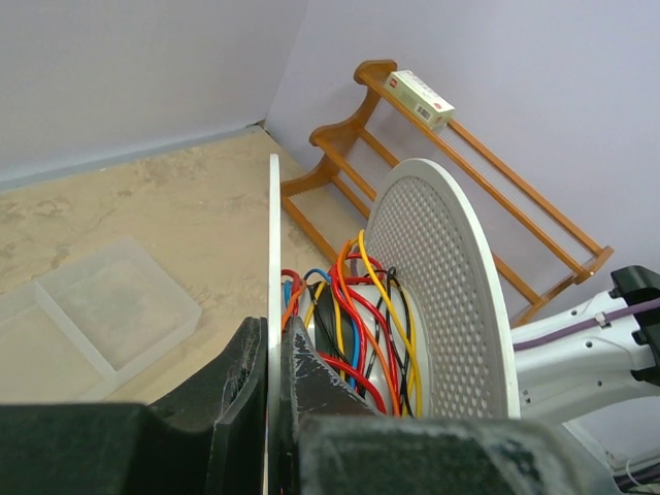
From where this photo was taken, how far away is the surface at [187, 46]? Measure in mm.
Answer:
around 778 mm
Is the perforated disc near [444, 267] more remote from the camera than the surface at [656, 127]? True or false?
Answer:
false
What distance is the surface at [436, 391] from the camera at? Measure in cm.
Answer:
around 16.0 cm
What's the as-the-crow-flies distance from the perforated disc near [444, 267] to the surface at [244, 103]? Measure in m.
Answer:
around 0.944 m
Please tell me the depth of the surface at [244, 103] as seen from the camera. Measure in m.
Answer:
around 1.009 m
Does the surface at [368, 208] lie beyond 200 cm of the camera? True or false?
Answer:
false
